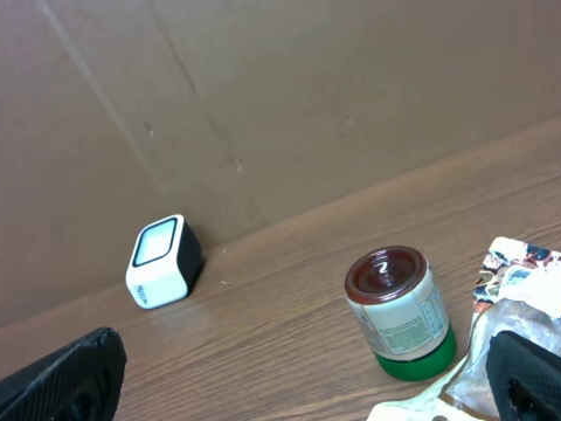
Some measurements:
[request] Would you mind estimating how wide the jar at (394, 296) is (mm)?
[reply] 60 millimetres.
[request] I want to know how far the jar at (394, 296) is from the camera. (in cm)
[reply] 24.9 centimetres.
